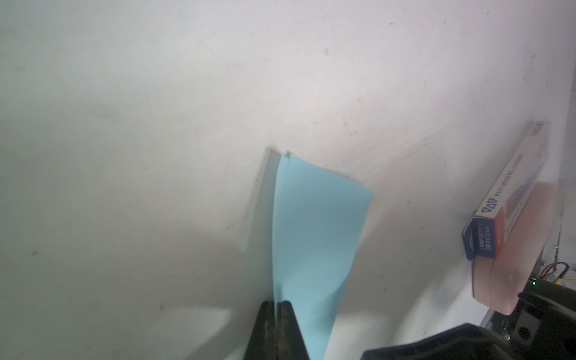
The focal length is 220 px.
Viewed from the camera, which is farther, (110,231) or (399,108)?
(399,108)

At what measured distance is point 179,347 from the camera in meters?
0.078

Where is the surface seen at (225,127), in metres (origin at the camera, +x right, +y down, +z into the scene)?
(-0.021, -0.016, 0.074)

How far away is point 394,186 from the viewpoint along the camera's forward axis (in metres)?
0.135

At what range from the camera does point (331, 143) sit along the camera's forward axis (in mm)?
101

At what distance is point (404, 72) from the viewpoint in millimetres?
125

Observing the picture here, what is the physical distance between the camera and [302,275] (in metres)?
0.107

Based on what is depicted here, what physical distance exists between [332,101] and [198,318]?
0.096 metres

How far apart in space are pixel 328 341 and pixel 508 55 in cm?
27.7

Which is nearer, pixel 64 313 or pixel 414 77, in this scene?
pixel 64 313

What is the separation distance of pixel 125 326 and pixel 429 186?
0.590 ft

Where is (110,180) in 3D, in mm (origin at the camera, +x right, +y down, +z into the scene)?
(-48, 0, 59)

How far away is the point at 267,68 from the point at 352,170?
60 millimetres

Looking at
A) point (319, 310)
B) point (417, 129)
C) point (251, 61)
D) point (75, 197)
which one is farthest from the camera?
point (417, 129)

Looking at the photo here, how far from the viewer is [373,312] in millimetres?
146

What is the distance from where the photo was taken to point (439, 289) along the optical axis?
204mm

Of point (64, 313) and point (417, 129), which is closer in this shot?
point (64, 313)

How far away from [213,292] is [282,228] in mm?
35

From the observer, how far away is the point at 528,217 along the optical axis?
260mm

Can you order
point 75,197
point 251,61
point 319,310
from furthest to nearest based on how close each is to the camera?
point 319,310 > point 251,61 > point 75,197

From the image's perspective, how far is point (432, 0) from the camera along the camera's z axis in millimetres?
132

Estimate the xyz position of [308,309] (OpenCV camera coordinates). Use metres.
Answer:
(0.010, 0.061, 0.113)

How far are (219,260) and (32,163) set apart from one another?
0.185ft
